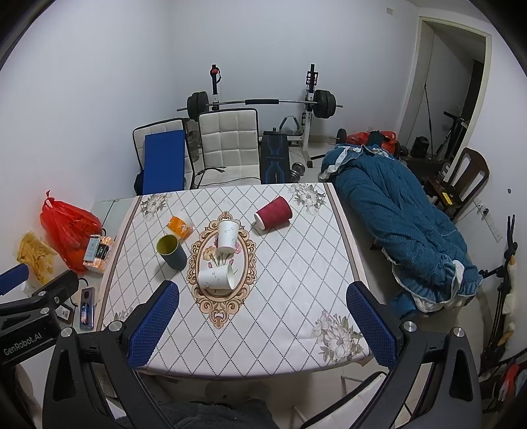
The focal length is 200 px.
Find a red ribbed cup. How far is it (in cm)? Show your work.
Pixel: (277, 212)
Edge pixels: (258, 225), (288, 204)
Apparent size = sqrt((288 - 258)^2 + (225 - 204)^2) = 37 px
Physical size ≈ 12.3 cm
Distance = focal length * physical size / apparent size = 200 * 12.3 / 37 = 66.5 cm
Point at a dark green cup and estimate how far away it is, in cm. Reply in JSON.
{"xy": [169, 247], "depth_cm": 56.9}
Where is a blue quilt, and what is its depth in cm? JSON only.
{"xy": [421, 242], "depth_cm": 97.1}
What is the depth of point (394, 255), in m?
1.061
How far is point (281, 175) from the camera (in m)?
1.829
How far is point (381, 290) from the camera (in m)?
1.268
